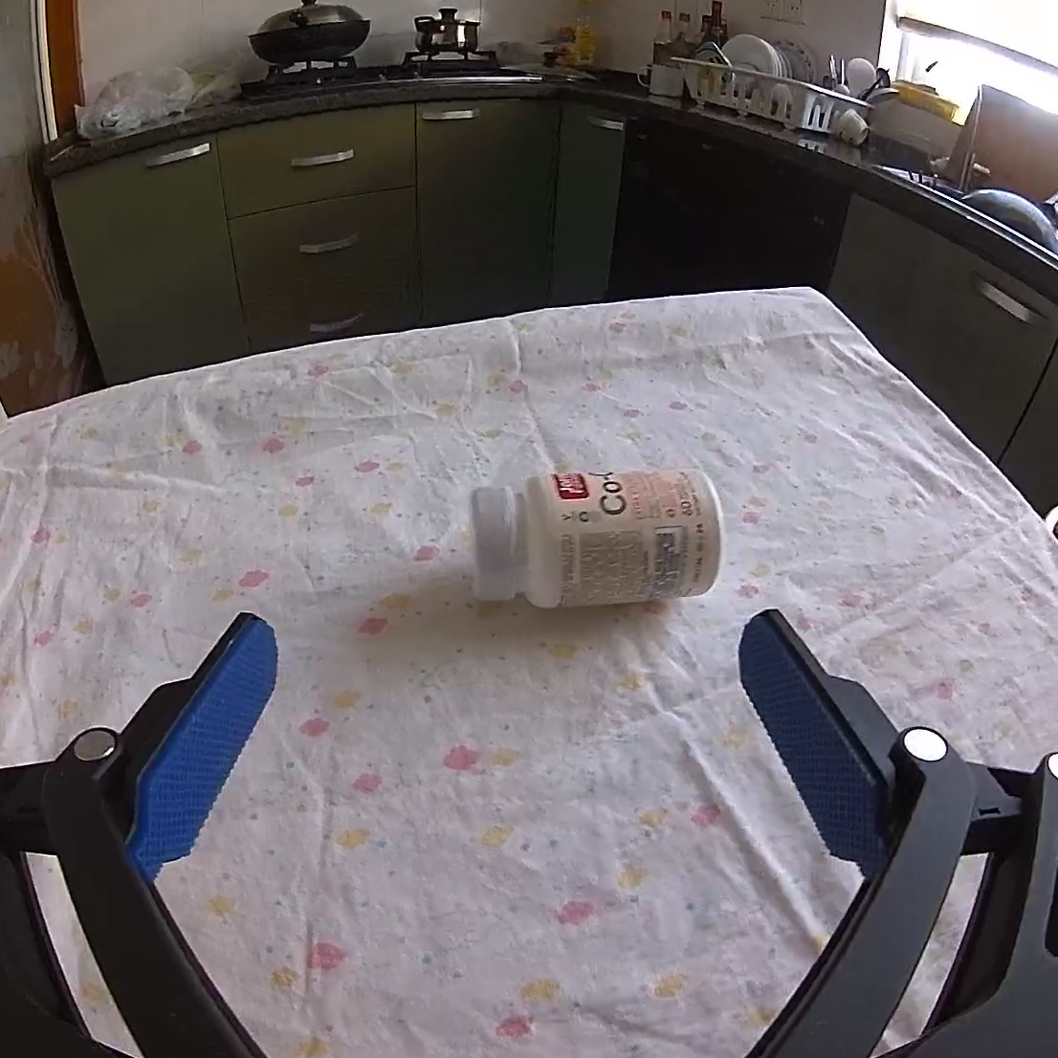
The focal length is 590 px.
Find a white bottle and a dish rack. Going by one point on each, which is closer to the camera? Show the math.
White bottle: at (599, 538), depth ~ 18.1 cm
Dish rack: at (790, 101), depth ~ 97.6 cm
Comparison: 18.1 < 97.6
Closer to the camera: white bottle
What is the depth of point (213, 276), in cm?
122.3
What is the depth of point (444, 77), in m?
1.22
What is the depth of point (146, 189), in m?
1.02
